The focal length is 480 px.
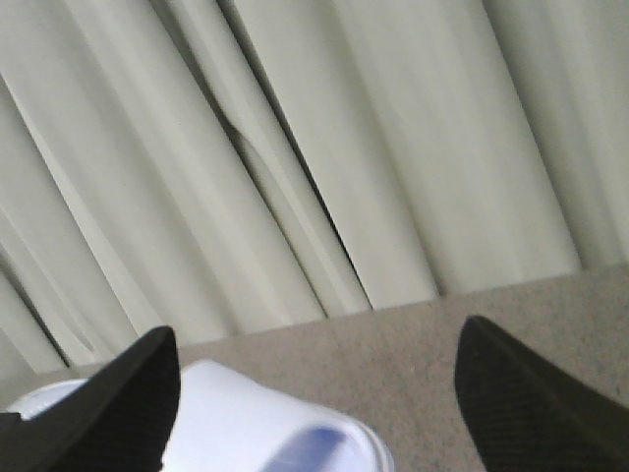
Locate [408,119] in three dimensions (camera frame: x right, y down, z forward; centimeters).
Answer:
(10.8, -12.7, 57.5)

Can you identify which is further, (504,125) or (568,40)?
(504,125)

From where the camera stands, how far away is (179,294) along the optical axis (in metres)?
0.784

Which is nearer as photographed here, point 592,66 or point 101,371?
point 101,371

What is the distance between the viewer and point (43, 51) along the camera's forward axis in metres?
0.668

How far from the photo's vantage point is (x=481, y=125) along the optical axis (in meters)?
0.527

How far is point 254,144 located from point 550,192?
1.191 ft

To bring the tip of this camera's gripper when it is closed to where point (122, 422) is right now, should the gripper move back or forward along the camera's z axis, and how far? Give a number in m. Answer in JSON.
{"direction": "back", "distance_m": 0.033}

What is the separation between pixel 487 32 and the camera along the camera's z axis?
19.46 inches

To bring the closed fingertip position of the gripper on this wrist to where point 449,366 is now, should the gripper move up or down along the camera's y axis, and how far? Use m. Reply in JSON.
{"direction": "down", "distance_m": 0.113}

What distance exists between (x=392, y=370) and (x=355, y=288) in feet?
0.527

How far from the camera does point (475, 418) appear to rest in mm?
106

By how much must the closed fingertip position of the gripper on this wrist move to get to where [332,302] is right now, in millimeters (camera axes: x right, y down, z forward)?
(21, 80, 582)

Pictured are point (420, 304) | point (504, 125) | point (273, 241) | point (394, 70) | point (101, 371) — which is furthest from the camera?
point (273, 241)

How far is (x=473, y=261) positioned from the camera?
613 mm

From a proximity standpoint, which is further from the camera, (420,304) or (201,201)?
(201,201)

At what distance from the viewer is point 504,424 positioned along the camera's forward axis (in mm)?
92

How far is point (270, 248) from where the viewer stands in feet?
2.265

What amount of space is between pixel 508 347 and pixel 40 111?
0.760m

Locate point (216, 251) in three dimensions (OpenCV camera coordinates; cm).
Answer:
(-16.0, 4.0, 75.8)

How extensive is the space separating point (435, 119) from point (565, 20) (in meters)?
0.155

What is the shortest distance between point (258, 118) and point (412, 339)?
0.329m

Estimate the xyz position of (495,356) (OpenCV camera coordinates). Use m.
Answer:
(0.035, 0.025, 0.094)

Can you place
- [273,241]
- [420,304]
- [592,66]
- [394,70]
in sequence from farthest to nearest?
[273,241]
[420,304]
[394,70]
[592,66]

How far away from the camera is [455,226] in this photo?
1.983 feet

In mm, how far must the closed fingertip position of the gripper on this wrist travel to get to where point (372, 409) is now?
402

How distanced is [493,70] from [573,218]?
0.635 ft
